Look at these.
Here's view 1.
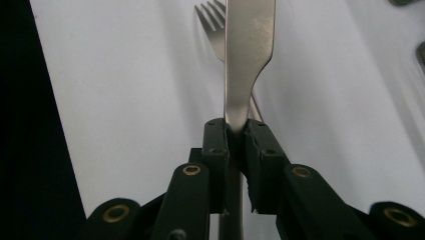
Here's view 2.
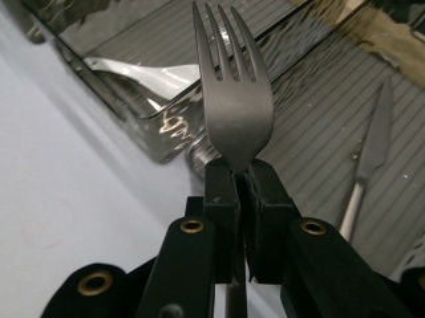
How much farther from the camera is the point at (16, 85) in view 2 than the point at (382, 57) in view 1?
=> 110 millimeters
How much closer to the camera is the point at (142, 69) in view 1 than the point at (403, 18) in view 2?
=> 114 millimeters
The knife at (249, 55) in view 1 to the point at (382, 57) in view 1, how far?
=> 134 millimeters
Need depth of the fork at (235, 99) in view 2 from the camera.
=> 107 millimeters
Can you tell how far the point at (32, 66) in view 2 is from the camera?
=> 283 millimeters
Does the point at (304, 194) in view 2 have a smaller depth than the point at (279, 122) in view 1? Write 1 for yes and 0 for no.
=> 0
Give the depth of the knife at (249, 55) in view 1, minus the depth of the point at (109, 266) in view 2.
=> 31 millimeters
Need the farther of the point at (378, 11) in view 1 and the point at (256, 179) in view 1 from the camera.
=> The point at (378, 11) in view 1
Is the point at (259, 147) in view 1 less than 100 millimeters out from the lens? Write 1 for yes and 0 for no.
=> 1
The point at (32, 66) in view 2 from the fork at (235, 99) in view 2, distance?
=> 267 millimeters
